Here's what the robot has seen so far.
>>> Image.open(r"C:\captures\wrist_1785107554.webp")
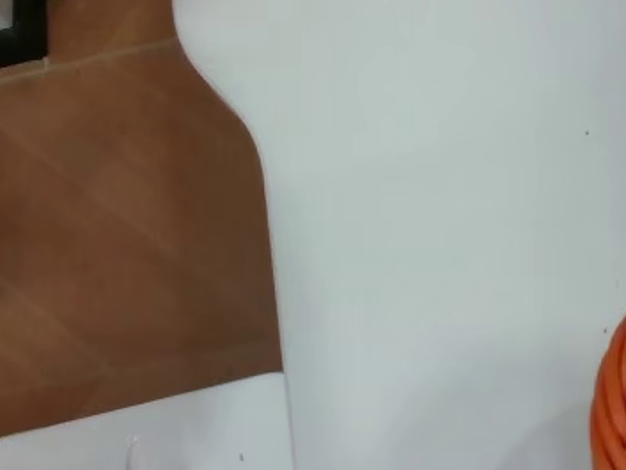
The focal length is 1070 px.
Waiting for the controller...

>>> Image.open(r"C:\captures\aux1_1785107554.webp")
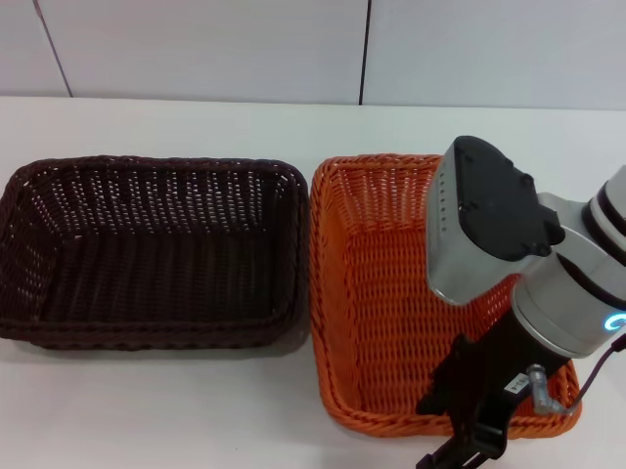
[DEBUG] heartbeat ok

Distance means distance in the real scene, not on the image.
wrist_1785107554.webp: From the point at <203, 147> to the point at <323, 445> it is 39.4 in.
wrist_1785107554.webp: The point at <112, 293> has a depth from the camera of 49.0 in.
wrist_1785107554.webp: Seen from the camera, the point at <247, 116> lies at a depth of 13.2 in.
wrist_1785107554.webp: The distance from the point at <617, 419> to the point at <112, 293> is 43.3 in.
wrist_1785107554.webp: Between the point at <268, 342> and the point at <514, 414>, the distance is 35.4 in.
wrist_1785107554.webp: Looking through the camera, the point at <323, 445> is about 11.5 in away.
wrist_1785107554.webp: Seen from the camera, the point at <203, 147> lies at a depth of 50.1 in.
